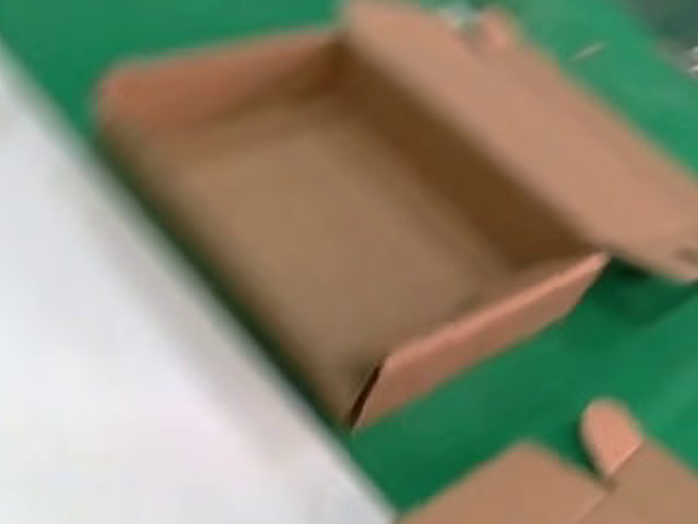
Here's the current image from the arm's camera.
Depth to the spot at column 42, row 209, please. Measure in centimeters. -> Roughly 46.3 centimetres.
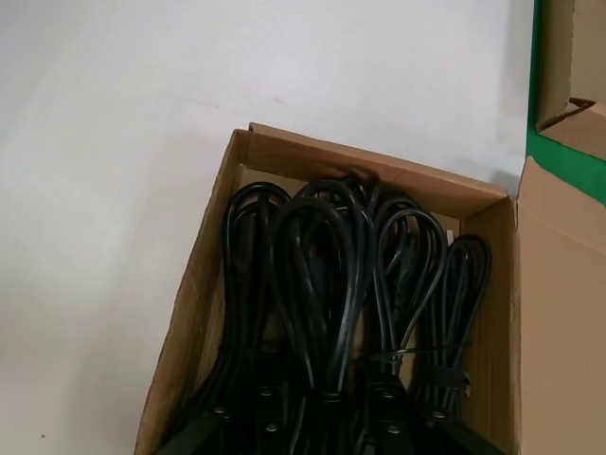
Depth to the spot at column 91, row 39, please. Measure in centimeters. -> Roughly 25.1 centimetres.
